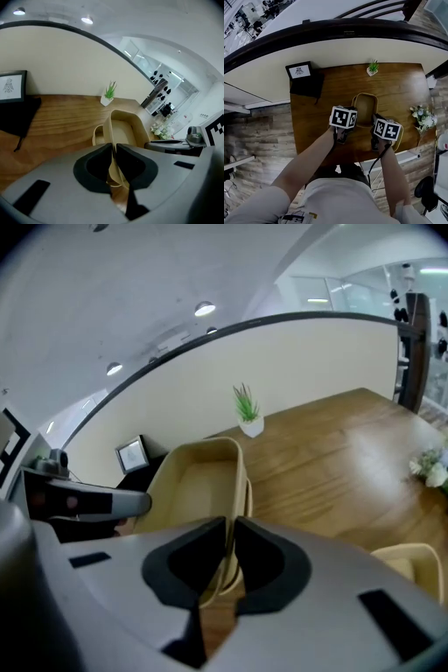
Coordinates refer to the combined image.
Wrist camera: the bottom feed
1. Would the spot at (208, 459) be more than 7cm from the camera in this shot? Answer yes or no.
Yes.
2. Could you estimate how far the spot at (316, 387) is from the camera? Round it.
33cm.
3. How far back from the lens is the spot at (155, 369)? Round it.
31cm.
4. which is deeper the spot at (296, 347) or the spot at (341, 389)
The spot at (341, 389).
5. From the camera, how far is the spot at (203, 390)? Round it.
35cm.
